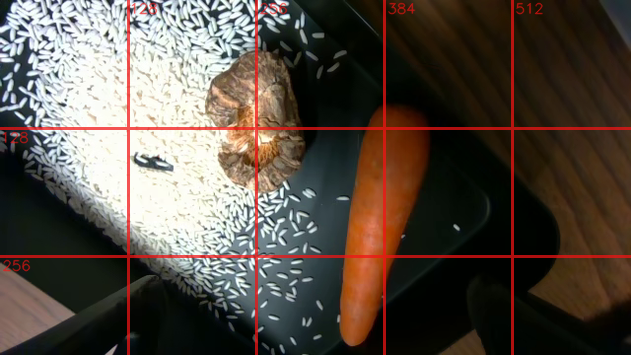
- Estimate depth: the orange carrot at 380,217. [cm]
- 14.4cm
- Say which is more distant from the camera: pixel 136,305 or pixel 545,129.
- pixel 545,129
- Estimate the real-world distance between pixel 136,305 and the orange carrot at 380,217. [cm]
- 9.9cm
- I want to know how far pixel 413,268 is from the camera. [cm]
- 18.5cm
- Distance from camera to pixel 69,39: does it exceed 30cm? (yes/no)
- no
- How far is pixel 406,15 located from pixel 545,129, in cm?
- 9.2cm
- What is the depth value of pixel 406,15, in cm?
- 15.2cm
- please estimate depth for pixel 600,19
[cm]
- 14.8cm
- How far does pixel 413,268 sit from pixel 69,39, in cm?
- 22.1cm
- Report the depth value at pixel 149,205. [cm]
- 18.3cm
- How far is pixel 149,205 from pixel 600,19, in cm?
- 24.8cm
